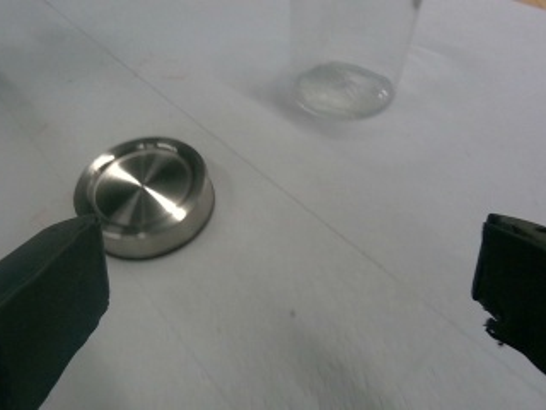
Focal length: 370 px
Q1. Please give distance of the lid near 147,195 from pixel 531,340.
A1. Measured in 3D, the distance from the lid near 147,195 to pixel 531,340 is 6.6 inches.

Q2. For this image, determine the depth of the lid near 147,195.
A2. The camera sees the lid near 147,195 at a depth of 7.6 inches.

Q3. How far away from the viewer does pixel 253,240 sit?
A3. The camera sees pixel 253,240 at a depth of 7.7 inches.

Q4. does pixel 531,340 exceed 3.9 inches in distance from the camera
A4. no

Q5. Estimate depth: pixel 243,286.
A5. The depth of pixel 243,286 is 7.1 inches.

